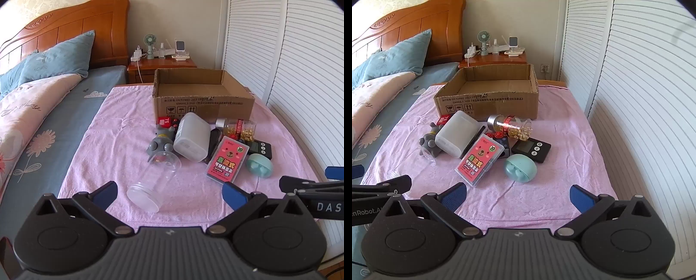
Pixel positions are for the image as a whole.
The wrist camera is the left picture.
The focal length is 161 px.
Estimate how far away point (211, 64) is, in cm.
136.0
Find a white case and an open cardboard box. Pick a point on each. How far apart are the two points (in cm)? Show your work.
White case: at (192, 140), depth ~ 27.6 cm
Open cardboard box: at (202, 105), depth ~ 35.6 cm
Offset across the image ~ 8.9 cm
Depth offset = 35.6 - 27.6 = 8.0 cm
Distance = sqrt(offset across the image**2 + depth offset**2) = sqrt(8.9**2 + 8.0**2) = 12.0 cm
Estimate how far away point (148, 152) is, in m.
0.303
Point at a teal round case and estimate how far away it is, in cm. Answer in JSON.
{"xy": [259, 166], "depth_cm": 27.0}
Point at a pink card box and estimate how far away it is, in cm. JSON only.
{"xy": [228, 160], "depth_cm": 27.4}
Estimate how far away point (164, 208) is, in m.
0.236
